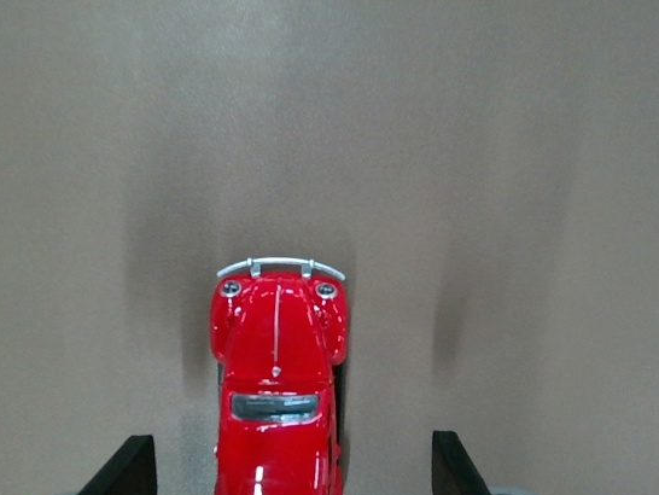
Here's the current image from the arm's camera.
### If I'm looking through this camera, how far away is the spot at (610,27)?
About 16.5 cm.

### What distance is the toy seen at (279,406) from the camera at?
About 14.4 cm.

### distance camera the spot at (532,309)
About 17.3 cm.

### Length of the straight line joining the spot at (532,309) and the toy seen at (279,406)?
About 9.9 cm.

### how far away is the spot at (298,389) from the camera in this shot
About 14.4 cm.

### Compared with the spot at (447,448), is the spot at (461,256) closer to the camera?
Nope.

